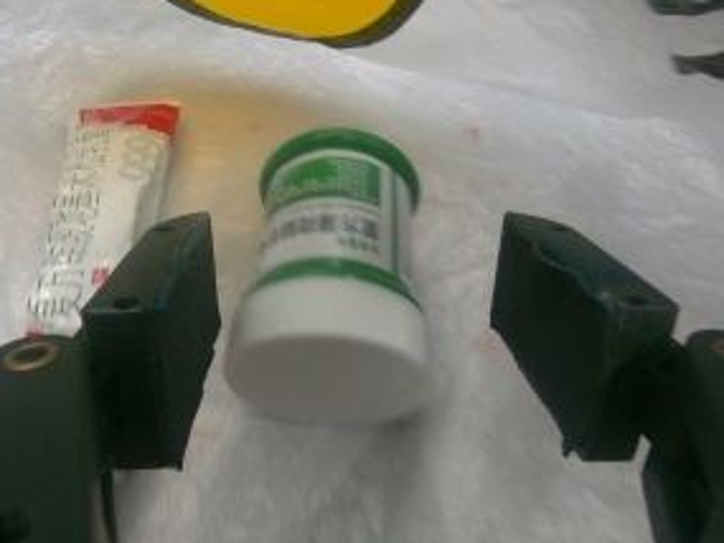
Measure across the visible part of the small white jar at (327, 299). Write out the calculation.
True size ≈ 6.2 cm
Edges: (327, 130), (327, 422)
Apparent size = 422 - 130 = 292 px
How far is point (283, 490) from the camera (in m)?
0.113
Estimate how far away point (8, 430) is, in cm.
6.0
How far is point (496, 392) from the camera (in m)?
0.130
